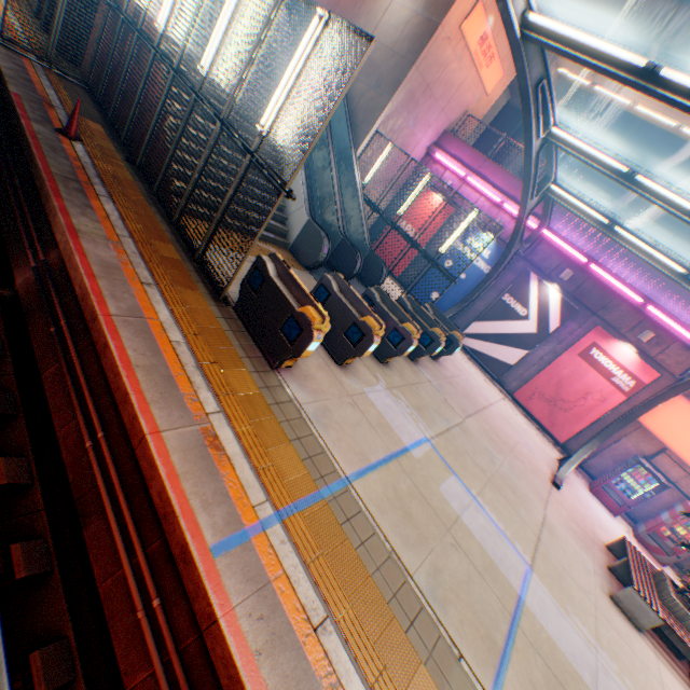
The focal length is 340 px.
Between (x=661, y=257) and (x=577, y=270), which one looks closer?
(x=661, y=257)

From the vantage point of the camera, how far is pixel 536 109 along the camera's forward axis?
7844mm

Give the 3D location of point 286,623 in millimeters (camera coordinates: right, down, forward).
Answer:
(-580, 2753, 3408)

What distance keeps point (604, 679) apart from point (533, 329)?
11762 mm

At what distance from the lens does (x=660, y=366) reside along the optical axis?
12.6m

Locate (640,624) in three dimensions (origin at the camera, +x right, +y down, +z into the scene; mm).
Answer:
(6454, 6101, 7523)

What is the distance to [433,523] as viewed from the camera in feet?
19.3

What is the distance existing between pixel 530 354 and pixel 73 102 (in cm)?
1803

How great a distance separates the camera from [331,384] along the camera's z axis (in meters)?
7.12

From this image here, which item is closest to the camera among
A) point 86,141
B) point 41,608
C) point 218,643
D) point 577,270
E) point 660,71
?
point 218,643

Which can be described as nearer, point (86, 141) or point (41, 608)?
point (41, 608)

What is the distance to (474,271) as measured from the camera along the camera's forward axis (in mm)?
16359

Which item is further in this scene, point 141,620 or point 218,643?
point 141,620

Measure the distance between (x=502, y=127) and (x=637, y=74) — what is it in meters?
23.5

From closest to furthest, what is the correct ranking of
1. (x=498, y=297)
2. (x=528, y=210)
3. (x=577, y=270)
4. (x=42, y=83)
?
(x=42, y=83)
(x=528, y=210)
(x=577, y=270)
(x=498, y=297)

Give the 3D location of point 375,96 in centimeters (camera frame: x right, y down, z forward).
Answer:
(133, -1073, 1490)

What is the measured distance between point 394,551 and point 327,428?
2.09m

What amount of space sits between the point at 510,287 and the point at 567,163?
25.5m

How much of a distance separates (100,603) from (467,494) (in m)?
6.32

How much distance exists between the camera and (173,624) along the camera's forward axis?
3.41 meters

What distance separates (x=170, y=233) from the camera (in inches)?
300

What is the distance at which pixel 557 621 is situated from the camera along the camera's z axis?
6.04 meters

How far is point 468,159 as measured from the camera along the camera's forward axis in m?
16.8
